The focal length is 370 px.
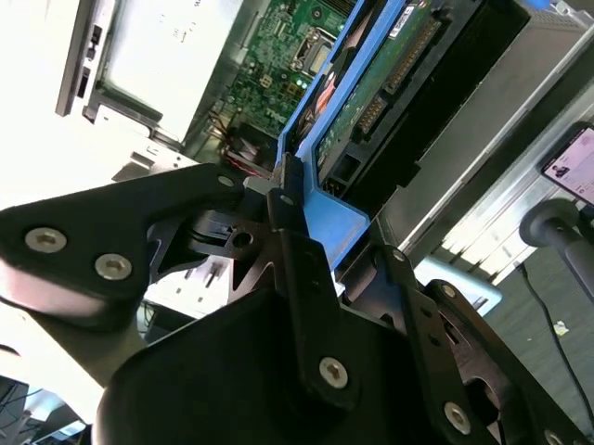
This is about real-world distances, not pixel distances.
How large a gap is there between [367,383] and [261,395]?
0.024 metres

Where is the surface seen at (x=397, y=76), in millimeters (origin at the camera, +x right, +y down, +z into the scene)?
(34, -48, 122)

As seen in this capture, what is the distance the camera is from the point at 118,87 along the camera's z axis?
0.304 m

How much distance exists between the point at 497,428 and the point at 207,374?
76 millimetres

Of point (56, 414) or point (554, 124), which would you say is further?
point (56, 414)

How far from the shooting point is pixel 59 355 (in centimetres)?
6.4

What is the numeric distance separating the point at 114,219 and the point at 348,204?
8.6 centimetres

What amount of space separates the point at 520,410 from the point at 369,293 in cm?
5.1

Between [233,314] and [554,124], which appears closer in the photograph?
[233,314]

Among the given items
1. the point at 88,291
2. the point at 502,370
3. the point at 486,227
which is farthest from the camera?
the point at 486,227

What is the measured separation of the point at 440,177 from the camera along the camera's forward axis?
372 mm

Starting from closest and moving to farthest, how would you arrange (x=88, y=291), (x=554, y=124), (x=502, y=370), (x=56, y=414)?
(x=88, y=291) < (x=502, y=370) < (x=554, y=124) < (x=56, y=414)

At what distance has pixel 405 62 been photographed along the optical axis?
12.0cm

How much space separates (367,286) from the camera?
0.127 meters

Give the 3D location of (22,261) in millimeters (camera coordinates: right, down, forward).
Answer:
(-47, 7, 62)

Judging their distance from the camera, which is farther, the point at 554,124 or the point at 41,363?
the point at 554,124

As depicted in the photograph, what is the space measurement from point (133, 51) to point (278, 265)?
0.905 feet

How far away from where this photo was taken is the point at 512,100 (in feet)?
1.042

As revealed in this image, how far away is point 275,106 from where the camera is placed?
44.8cm

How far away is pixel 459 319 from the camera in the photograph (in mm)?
111

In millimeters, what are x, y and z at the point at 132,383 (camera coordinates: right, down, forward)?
(-25, 25, 56)

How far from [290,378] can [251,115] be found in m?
0.423

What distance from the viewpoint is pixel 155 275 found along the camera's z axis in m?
0.096
